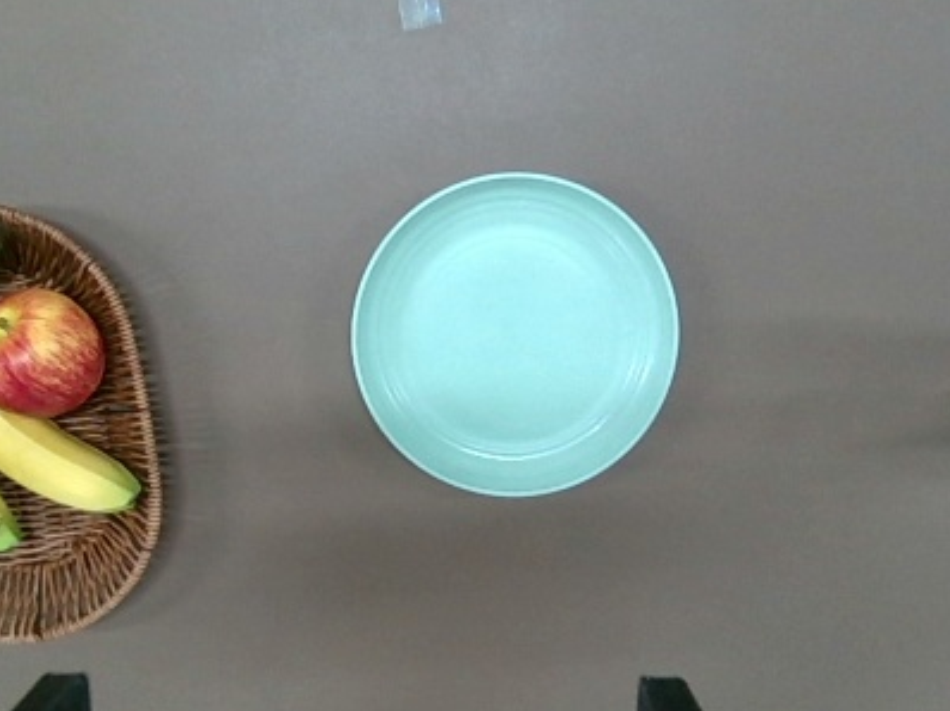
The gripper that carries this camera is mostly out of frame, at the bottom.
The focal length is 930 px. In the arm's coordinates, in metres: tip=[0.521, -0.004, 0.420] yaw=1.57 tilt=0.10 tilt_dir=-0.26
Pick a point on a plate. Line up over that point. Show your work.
Plate: at (516, 301)
Going straight down, the gripper lands at: (426, 320)
Offset right in the image ≈ 0.056 m
Offset up in the image ≈ 0.011 m
Image right, in the arm's axes = (cos(yaw), sin(yaw)) = (cos(1.57), sin(1.57)) = (0.001, 1.000)
Image up, in the arm's axes = (-sin(yaw), cos(yaw)) = (-1.000, 0.001)
Move = offset right * image right + offset up * image up = 0.056 * (0.001, 1.000) + 0.011 * (-1.000, 0.001) = (-0.011, 0.056) m
Target = tip + move = (0.521, -0.004) + (-0.011, 0.056) = (0.510, 0.052) m
Length of the move = sqrt((-0.011)^2 + 0.056^2) = 0.057 m
Already lined up (within 0.02 m)? 0.057 >= 0.02, so no
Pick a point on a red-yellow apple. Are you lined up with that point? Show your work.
Red-yellow apple: at (32, 349)
Going straight down, the gripper lands at: (426, 320)
Offset right in the image ≈ -0.222 m
Offset up in the image ≈ -0.002 m
Image right, in the arm's axes = (cos(yaw), sin(yaw)) = (cos(1.57), sin(1.57)) = (0.001, 1.000)
Image up, in the arm's axes = (-sin(yaw), cos(yaw)) = (-1.000, 0.001)
Move = offset right * image right + offset up * image up = -0.222 * (0.001, 1.000) + (-0.002) * (-1.000, 0.001) = (0.002, -0.222) m
Target = tip + move = (0.521, -0.004) + (0.002, -0.222) = (0.523, -0.226) m
Length of the move = sqrt(0.002^2 + (-0.222)^2) = 0.222 m
Lined up (within 0.02 m)? 0.222 >= 0.02, so no
